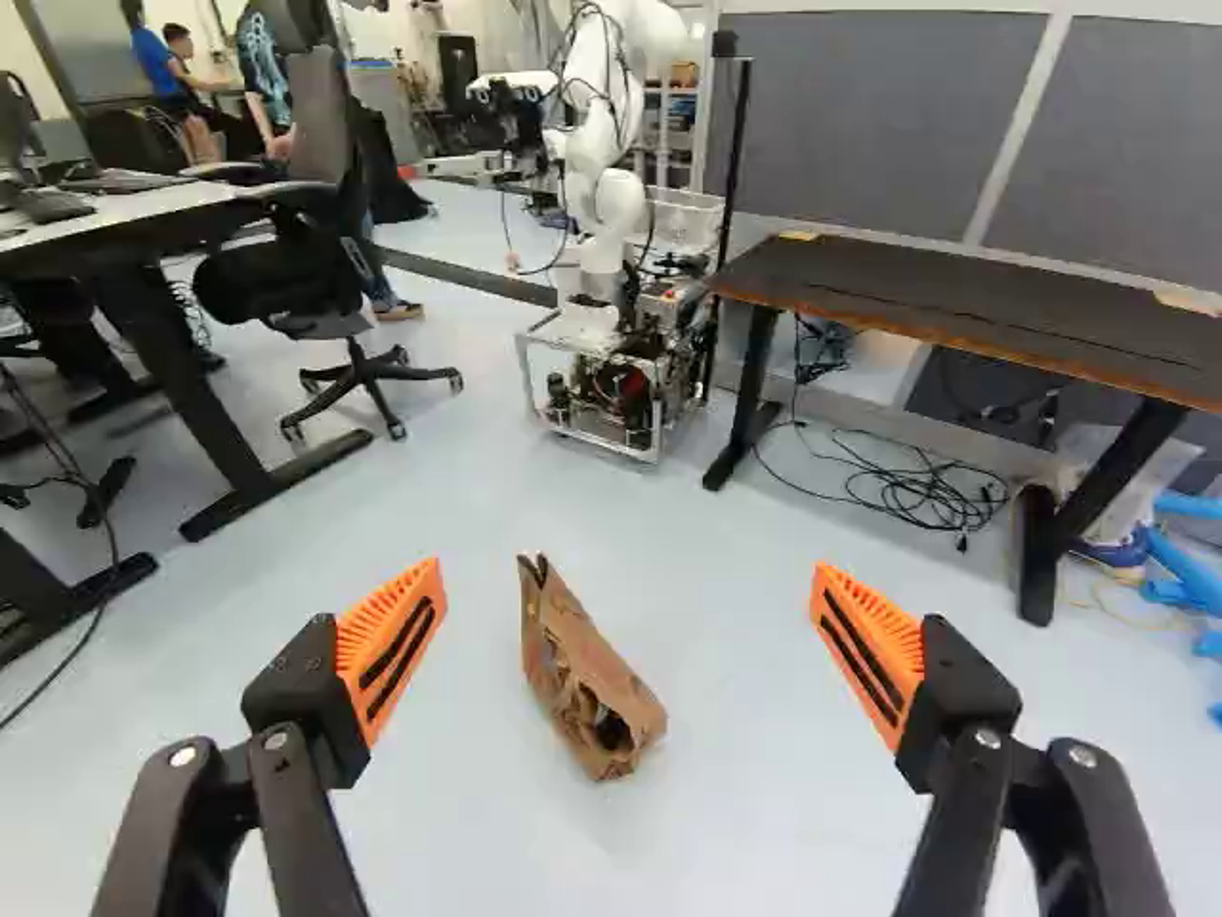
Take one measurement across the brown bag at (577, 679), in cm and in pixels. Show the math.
Actual span ≈ 34.1 cm
Edge pixels: (520, 605), (640, 759)
Span in pixels = √((640 − 520)² + (759 − 605)²) = 195 px
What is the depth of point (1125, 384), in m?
0.79
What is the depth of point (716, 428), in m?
1.72
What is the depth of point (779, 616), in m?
1.13
